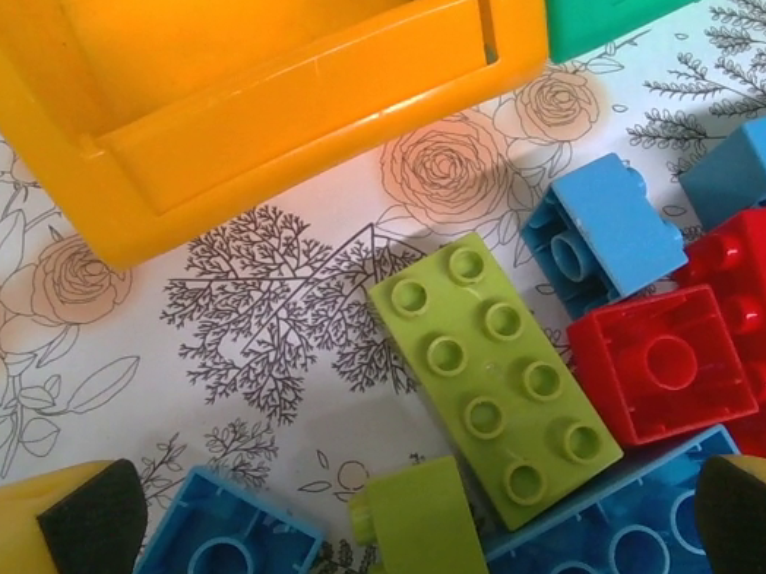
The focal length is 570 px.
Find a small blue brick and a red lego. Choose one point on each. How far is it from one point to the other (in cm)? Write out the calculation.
Small blue brick: pixel (598, 240), depth: about 13.0 cm
Red lego: pixel (660, 370), depth: about 13.4 cm
Difference in the image plane: about 3.4 cm
Depth difference = 13.4 - 13.0 = 0.4 cm
Total distance = sqrt(difference in the image plane^2 + depth difference^2) = sqrt(3.4^2 + 0.4^2) = 3.4 cm
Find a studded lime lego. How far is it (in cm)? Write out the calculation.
Location: (516, 414)
Edges: (425, 259), (567, 494)
Size in pixels = sqrt((567 - 425)^2 + (494 - 259)^2) = 275 px
Physical size: about 6.2 cm
Distance = focal length * physical size / size in pixels = 570 * 6.2 / 275 = 12.9 cm
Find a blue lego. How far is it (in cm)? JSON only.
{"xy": [228, 560], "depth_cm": 12.0}
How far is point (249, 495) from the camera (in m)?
0.12
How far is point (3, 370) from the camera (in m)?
0.14
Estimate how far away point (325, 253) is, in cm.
15.9
